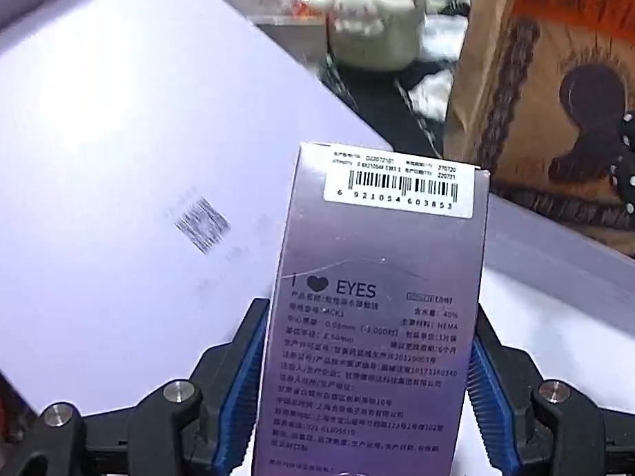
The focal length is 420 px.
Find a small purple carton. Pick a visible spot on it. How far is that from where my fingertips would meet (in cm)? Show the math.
Where the fingertips would meet: at (361, 310), depth ~ 13.1 cm
Small purple carton: at (375, 320), depth ~ 9.6 cm
Ahead = object depth - fingertip depth = 9.6 - 13.1 = -3.5 cm
Right of the fingertips ~ 0.3 cm
Down from the fingertips ~ -0.7 cm
Distance = sqrt(ahead**2 + right**2 + down**2) = sqrt((-3.5)**2 + 0.3**2 + (-0.7)**2) = 3.6 cm
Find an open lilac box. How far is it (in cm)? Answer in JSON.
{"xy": [40, 175], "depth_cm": 15.0}
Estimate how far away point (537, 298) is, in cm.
24.4
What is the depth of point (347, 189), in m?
0.103
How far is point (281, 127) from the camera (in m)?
0.216
